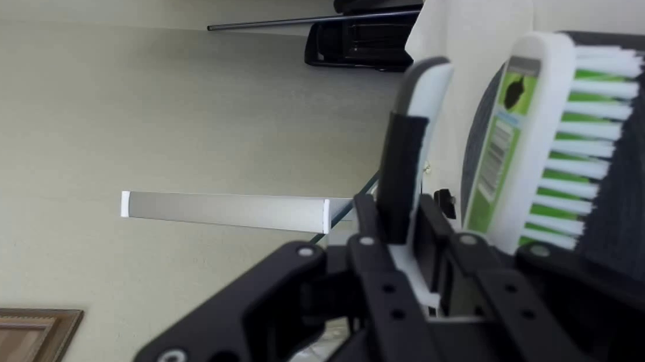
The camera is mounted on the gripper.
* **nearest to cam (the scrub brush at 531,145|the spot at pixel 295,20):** The scrub brush at 531,145.
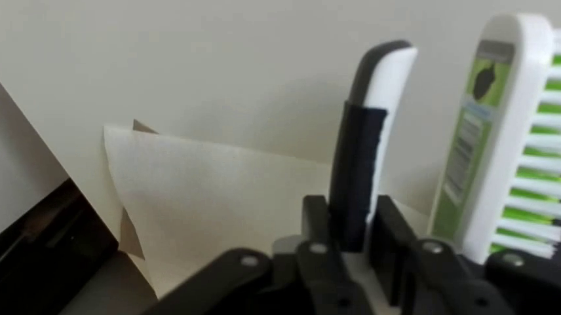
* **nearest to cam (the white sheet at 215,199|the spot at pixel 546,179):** The spot at pixel 546,179.
